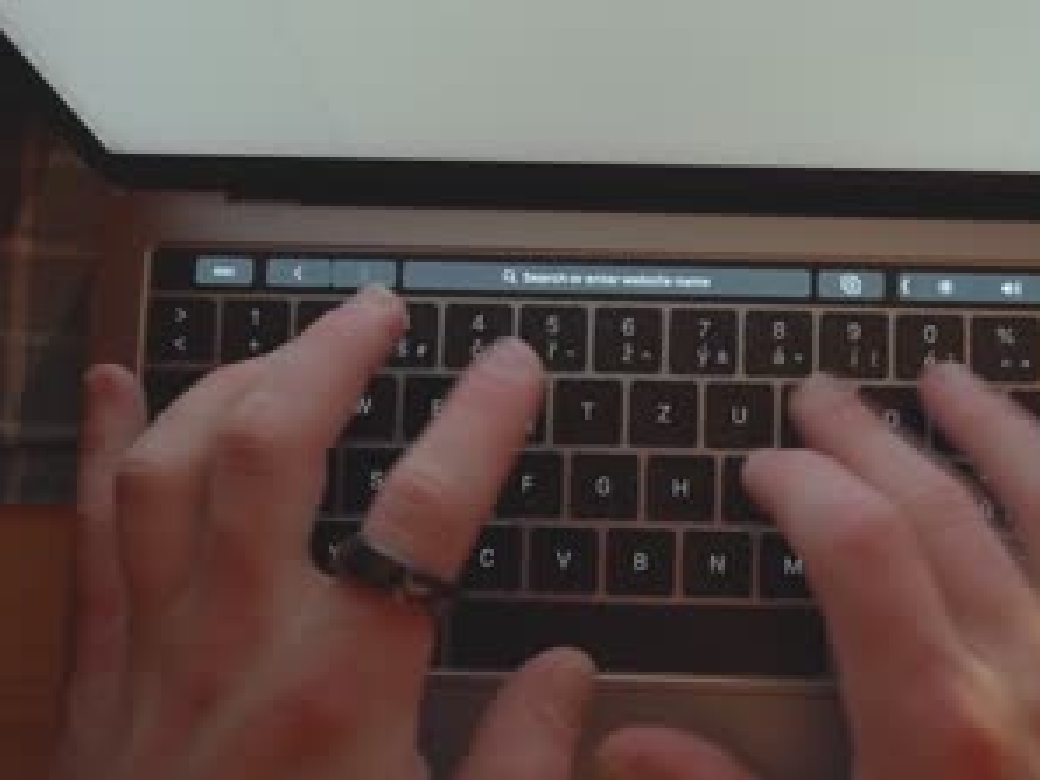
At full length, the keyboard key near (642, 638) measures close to 3.6 in.
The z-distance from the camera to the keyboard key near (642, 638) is 22.5 in.
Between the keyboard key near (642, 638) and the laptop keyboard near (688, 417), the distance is 2.2 in.
